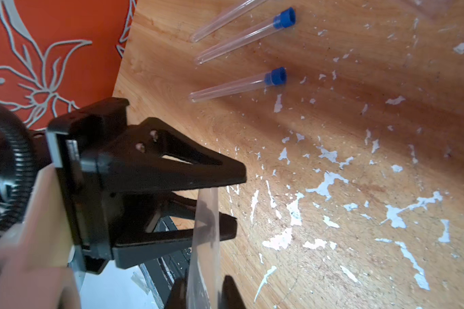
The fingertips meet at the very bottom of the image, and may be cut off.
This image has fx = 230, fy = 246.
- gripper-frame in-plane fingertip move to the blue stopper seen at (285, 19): 3.2 inches to the right; 4.1 inches up
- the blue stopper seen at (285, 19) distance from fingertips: 9.9 inches
